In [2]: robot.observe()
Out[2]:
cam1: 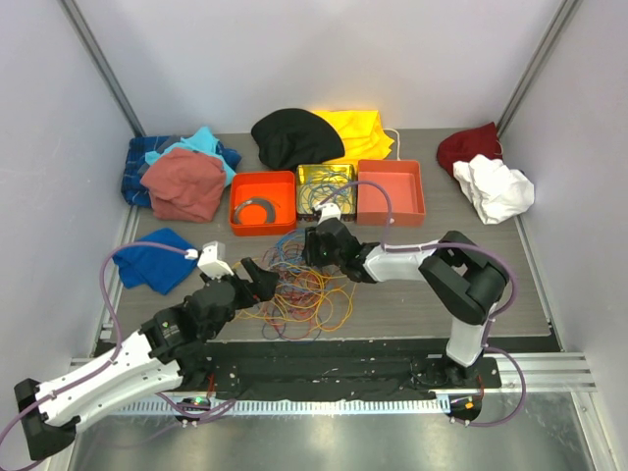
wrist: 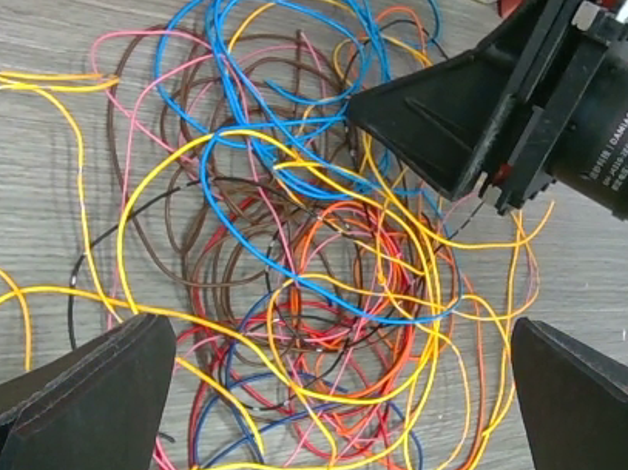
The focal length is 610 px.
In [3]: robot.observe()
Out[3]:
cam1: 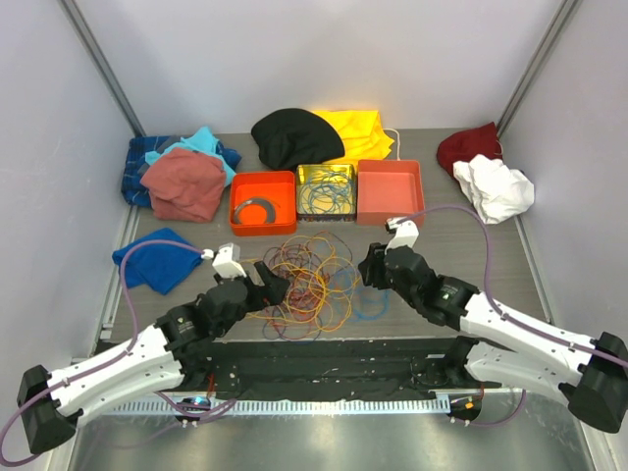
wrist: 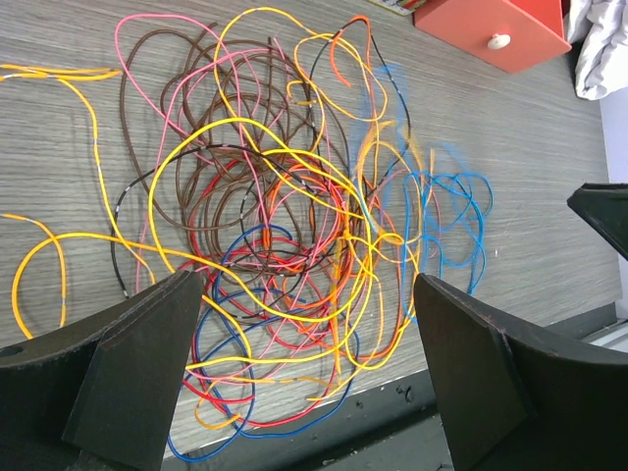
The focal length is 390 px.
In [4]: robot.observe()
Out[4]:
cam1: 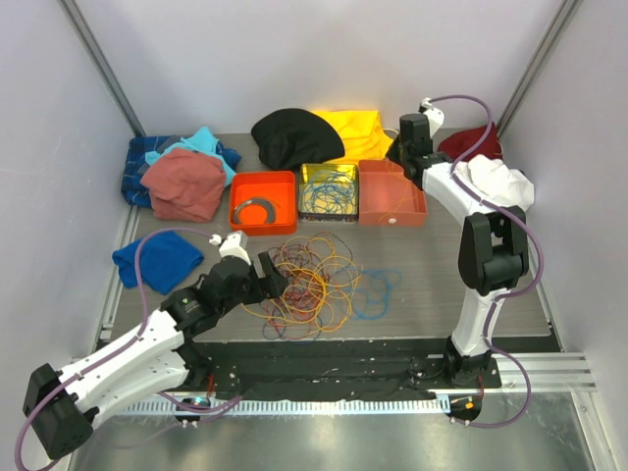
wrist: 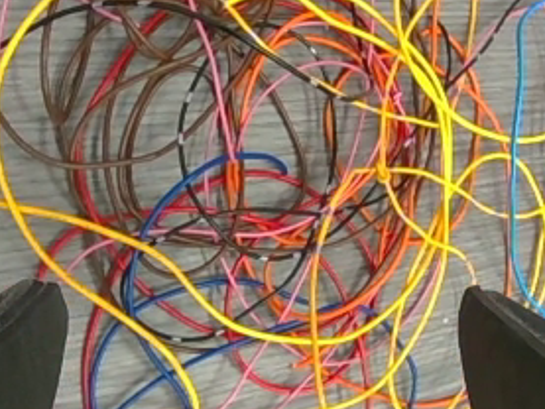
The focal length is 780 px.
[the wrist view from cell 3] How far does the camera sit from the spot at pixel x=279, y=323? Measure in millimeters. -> 262 millimeters
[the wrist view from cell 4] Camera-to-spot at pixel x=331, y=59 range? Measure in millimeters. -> 267 millimeters
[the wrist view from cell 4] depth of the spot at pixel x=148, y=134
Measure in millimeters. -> 239 millimeters
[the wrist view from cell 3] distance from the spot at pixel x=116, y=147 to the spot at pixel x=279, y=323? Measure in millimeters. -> 147 millimeters
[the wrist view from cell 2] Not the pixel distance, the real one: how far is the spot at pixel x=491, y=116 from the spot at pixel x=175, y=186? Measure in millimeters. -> 142 millimeters
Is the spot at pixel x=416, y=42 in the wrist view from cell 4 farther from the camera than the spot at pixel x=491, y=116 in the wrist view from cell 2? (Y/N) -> Y
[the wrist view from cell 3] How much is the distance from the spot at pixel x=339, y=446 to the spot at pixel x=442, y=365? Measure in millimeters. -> 219 millimeters
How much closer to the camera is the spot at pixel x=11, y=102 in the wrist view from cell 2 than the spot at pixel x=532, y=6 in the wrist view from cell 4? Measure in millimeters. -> 38 millimeters
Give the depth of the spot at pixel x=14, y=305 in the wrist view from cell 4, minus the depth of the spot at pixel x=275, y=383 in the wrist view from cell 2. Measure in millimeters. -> -159 millimeters
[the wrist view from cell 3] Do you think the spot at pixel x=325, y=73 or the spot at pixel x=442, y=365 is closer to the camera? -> the spot at pixel x=442, y=365
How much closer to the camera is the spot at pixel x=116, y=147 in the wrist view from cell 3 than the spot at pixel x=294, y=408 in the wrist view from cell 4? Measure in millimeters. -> 56 millimeters
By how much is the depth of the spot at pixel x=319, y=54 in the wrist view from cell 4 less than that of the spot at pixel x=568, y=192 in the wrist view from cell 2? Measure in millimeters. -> 167 millimeters
